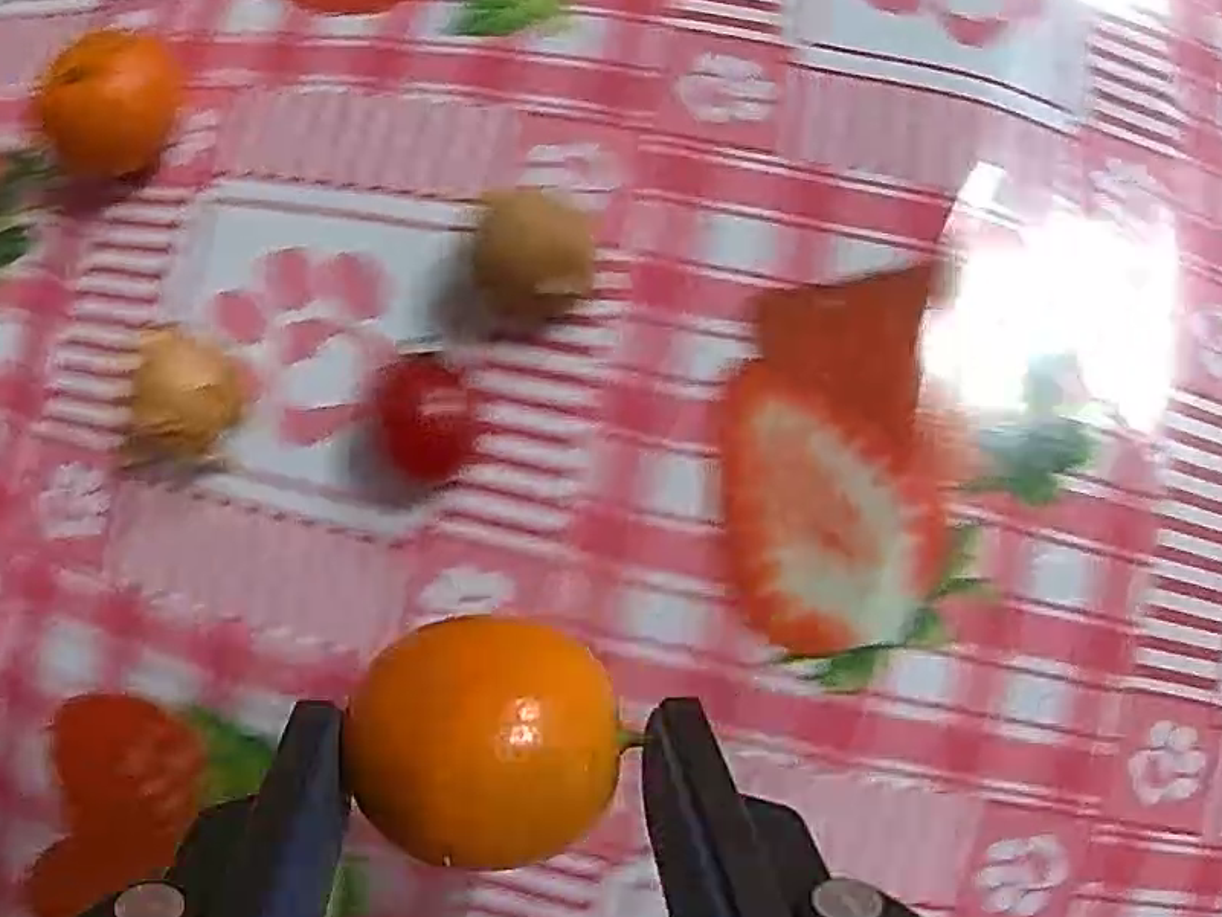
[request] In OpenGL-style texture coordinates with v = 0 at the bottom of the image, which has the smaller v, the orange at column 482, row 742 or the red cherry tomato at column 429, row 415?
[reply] The orange.
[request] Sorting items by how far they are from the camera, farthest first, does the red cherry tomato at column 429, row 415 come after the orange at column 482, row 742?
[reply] No.
